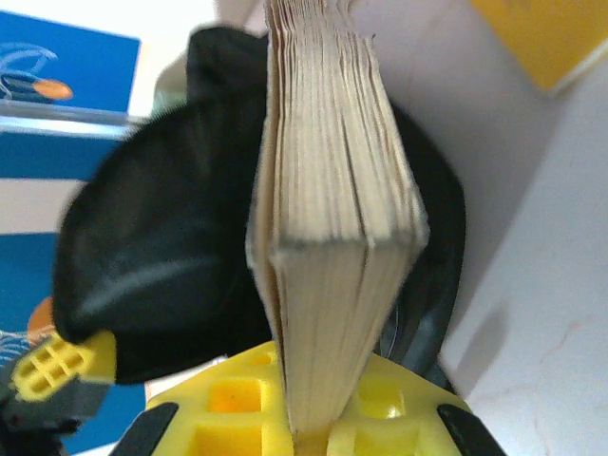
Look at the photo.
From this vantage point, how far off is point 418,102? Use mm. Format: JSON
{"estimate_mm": 274}

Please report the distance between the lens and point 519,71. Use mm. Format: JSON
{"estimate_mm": 209}

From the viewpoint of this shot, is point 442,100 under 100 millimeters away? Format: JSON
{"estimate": false}

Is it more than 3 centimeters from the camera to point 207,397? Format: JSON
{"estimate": true}

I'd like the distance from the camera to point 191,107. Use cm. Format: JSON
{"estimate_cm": 16.3}

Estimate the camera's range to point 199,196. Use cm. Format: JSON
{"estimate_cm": 16.1}

